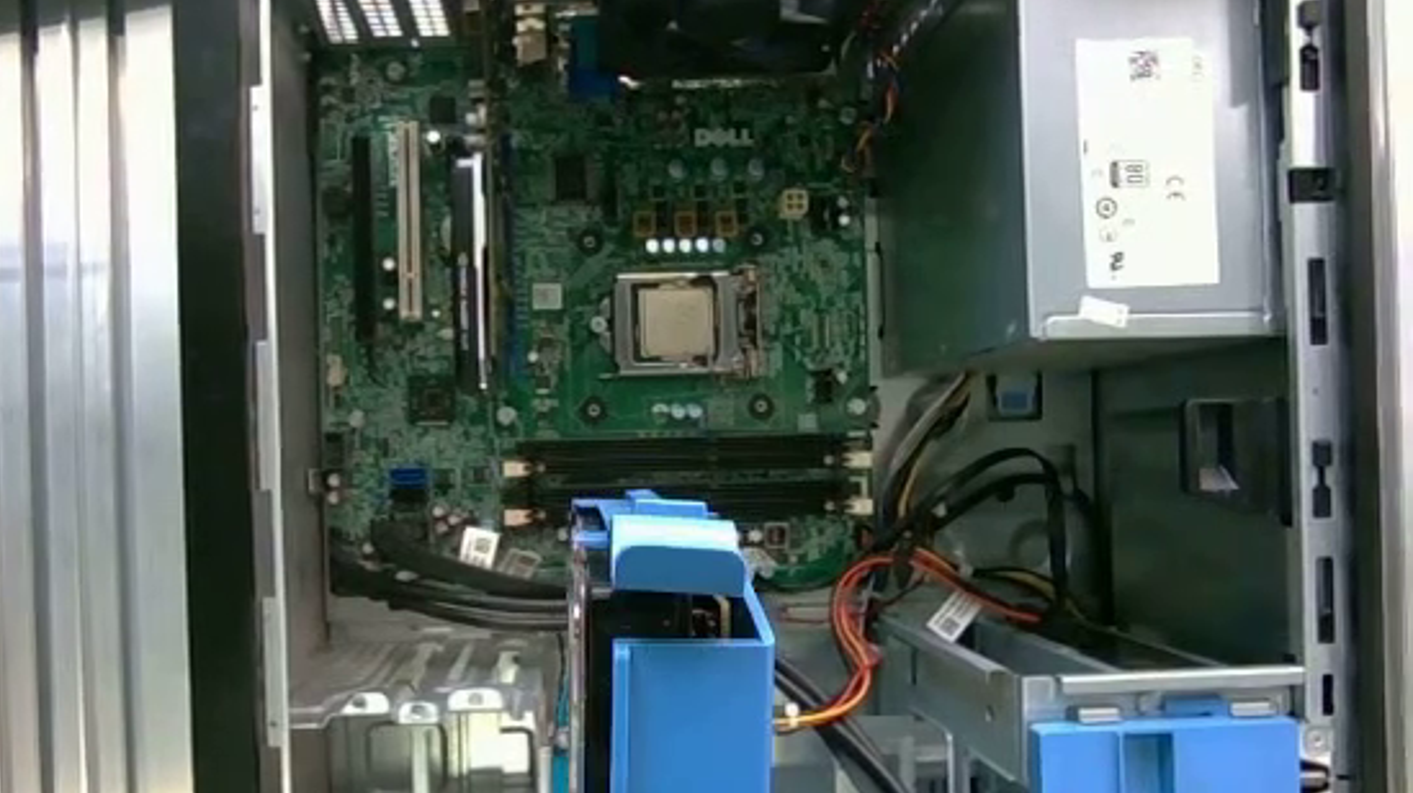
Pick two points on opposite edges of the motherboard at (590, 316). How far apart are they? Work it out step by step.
Physical size ~ 24.2 cm
Opposite edges: (322, 304), (865, 330)
Size in the image = sqrt((865 - 322)**2 + (330 - 304)**2) = 544 px
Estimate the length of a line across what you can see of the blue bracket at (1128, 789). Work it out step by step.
Physical size ~ 8.3 cm
Opposite edges: (1033, 789), (1298, 789)
Size in the image = 1298 - 1033 = 265 px
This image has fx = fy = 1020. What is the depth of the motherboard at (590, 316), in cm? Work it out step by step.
Depth = focal length * physical size / size in the image = 1020 * 24.2 / 544 = 45.4 cm
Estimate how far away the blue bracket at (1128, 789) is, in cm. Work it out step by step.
Depth = focal length * physical size / size in the image = 1020 * 8.3 / 265 = 31.9 cm
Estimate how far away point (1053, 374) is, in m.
0.466
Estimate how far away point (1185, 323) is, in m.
0.317
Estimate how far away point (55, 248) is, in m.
0.461
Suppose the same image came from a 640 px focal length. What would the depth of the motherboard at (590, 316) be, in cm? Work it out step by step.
Depth = focal length * physical size / size in the image = 640 * 24.2 / 544 = 28.5 cm
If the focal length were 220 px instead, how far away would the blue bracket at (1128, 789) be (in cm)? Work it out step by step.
Depth = focal length * physical size / size in the image = 220 * 8.3 / 265 = 6.9 cm
